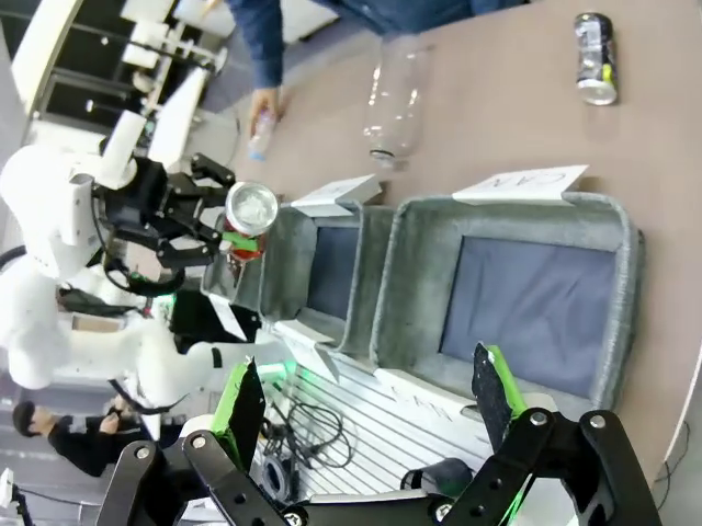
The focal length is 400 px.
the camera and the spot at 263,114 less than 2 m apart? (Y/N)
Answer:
Y
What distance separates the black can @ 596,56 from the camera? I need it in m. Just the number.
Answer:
0.348
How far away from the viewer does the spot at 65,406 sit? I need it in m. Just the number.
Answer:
3.739
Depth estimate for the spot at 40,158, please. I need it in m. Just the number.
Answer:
0.361
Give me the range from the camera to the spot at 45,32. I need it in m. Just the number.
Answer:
3.208
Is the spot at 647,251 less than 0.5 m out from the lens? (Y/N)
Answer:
Y
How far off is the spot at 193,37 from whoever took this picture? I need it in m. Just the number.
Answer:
4.276
